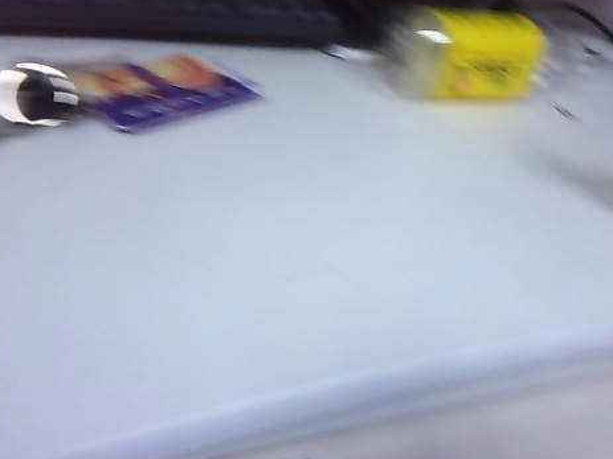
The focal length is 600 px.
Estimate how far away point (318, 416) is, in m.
0.218
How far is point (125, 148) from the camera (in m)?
0.313
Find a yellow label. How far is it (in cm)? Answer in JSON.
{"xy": [489, 61], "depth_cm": 43.1}
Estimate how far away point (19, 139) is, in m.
0.300
